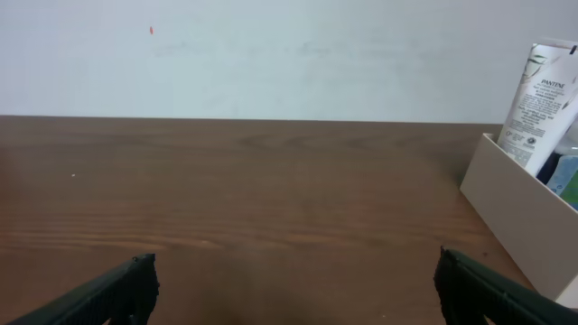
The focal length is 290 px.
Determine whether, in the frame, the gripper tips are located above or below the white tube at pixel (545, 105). In the frame, the gripper tips are below the white tube at pixel (545, 105).
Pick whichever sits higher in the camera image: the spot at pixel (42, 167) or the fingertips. The spot at pixel (42, 167) is higher in the camera image.
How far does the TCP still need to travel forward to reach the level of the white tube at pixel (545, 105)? The white tube at pixel (545, 105) is 9.4 inches ahead.
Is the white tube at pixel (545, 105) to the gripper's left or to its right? From what I can see, right.
